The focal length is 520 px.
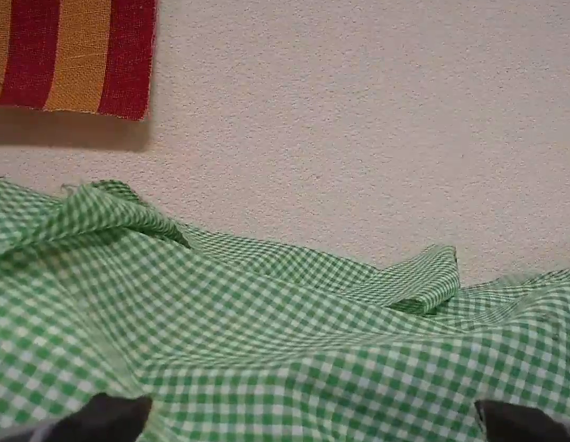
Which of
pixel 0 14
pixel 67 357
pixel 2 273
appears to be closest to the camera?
pixel 67 357

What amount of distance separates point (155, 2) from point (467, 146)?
0.343m

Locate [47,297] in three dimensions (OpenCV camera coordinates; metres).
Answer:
(-0.079, 0.025, 0.169)

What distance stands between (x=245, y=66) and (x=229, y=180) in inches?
4.41

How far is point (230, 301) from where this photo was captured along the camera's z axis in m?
0.232

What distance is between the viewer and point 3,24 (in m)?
0.492

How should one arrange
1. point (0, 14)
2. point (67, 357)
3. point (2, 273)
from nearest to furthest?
point (67, 357) → point (2, 273) → point (0, 14)

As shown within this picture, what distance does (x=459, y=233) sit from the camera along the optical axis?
0.536 meters

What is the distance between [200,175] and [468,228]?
0.932 ft

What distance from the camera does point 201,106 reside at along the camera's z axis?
51.2cm

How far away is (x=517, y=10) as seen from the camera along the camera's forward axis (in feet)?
1.754

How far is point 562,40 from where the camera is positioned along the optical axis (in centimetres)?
54.0

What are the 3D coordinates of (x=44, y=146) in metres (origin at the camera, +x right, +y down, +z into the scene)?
(-0.234, -0.075, 0.501)

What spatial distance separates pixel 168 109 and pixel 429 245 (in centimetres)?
29.7

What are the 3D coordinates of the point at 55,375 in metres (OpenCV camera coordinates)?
(-0.064, 0.042, 0.139)

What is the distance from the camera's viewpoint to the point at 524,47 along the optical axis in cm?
53.6

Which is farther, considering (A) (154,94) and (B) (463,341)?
(A) (154,94)

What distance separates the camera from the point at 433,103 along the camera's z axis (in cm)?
53.0

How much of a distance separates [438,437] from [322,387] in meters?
0.041

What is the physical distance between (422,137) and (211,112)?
8.44 inches

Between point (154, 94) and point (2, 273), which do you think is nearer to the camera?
point (2, 273)

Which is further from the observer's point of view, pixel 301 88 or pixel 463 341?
pixel 301 88

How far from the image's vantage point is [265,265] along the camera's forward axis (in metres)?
0.354
